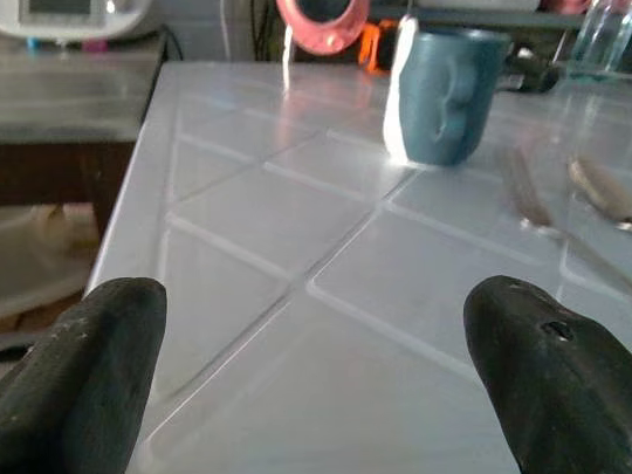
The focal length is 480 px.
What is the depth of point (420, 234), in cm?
27.8
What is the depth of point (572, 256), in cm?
26.3
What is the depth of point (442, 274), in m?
0.241
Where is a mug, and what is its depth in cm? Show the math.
Location: (445, 70)
Opposite edges: (390, 87), (489, 105)
Size in the image = √((489 − 390)² + (105 − 87)²) = 101 px
Physical size ≈ 7.2 cm
Distance from the camera = focal length × physical size / size in the image = 480 × 7.2 / 101 = 34.2 cm
